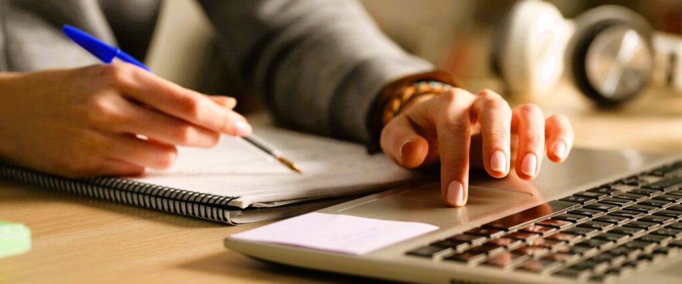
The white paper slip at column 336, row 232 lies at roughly 50 cm from the camera.
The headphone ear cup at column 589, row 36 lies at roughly 96 cm from the camera.
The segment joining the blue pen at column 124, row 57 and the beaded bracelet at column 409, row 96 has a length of 18 cm.
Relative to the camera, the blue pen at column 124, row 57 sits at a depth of 65 cm.
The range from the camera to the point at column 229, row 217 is 56 cm.
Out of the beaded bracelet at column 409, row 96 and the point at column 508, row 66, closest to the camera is the beaded bracelet at column 409, row 96.
